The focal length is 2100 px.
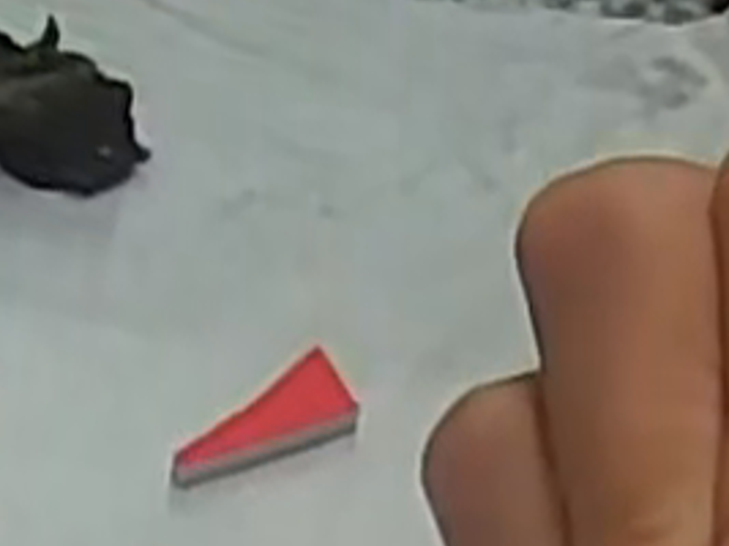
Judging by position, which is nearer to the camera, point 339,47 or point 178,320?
point 178,320

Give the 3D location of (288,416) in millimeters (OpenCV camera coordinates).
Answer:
(-13, 24, 353)

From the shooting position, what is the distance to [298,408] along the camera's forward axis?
1.164 feet

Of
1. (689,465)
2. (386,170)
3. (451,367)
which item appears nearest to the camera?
(689,465)

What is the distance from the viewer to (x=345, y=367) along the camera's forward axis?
0.37 meters

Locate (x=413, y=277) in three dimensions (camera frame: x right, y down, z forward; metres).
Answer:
(0.009, 0.001, 0.393)

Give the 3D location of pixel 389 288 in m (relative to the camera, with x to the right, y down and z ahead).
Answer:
(0.005, 0.003, 0.389)

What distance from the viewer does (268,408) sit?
0.35 meters

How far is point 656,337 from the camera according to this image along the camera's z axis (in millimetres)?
152

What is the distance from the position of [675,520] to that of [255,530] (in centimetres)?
19.9

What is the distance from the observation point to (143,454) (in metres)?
0.35

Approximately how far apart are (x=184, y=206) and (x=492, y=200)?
6.0cm

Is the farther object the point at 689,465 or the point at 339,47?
the point at 339,47

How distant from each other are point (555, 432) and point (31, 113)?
0.25 metres

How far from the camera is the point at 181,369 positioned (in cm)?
37.1

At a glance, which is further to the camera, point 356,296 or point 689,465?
point 356,296

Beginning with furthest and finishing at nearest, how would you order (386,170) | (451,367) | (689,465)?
(386,170), (451,367), (689,465)

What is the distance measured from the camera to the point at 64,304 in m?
0.38

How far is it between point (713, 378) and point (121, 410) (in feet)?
0.72

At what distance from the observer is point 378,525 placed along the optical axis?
13.45 inches

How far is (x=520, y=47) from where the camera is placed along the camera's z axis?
447 mm

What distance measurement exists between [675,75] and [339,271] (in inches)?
3.83

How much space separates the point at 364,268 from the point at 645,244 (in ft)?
0.79
